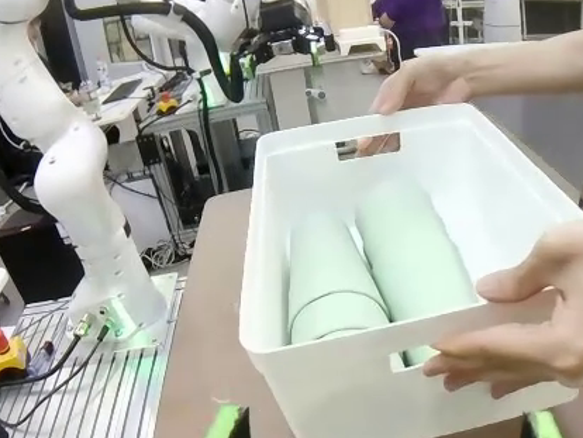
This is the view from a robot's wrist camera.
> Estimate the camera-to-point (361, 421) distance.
363 millimetres.
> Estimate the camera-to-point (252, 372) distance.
633 millimetres.
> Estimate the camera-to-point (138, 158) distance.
2519 millimetres.
